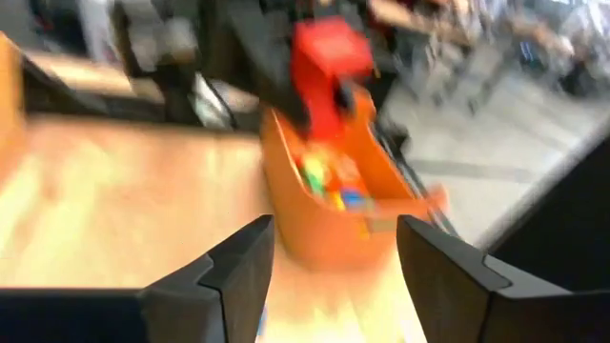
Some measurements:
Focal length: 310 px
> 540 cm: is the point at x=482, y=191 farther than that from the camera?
no
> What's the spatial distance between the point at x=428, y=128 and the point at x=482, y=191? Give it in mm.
893 mm
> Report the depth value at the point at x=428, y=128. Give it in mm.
2988 mm
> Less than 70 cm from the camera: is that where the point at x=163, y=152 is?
yes
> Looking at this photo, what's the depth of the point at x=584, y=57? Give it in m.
3.661 m
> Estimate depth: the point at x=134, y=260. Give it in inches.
12.5 in
